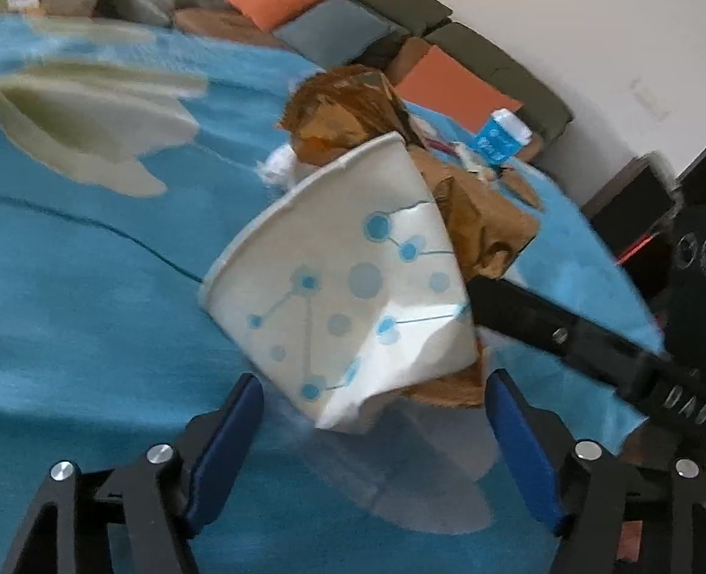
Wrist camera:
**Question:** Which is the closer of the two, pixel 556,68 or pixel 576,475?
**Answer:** Pixel 576,475

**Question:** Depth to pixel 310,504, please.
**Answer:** 4.3 inches

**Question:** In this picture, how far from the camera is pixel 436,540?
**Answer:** 4.8 inches

